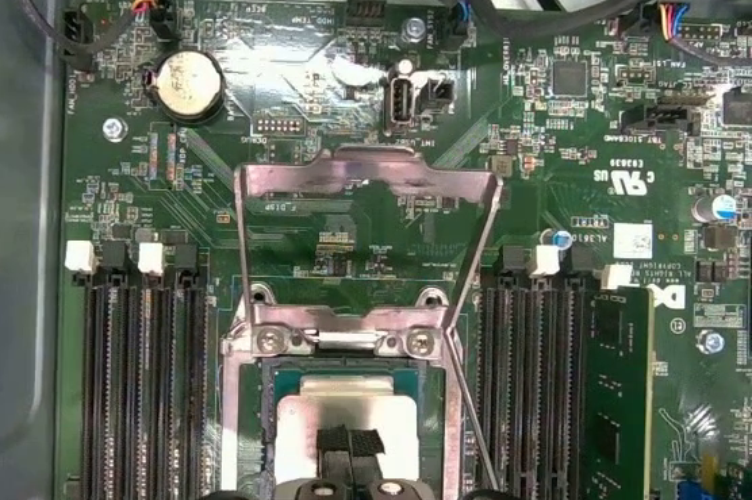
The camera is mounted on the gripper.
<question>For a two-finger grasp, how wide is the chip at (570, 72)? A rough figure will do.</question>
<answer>The chip at (570, 72): about 1 cm.</answer>
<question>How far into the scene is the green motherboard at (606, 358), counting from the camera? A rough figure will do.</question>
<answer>That's 16 cm.</answer>
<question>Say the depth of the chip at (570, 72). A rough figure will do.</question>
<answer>Approximately 17 cm.</answer>
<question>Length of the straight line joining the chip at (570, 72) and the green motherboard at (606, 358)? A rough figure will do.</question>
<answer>It comes to 9 cm.</answer>
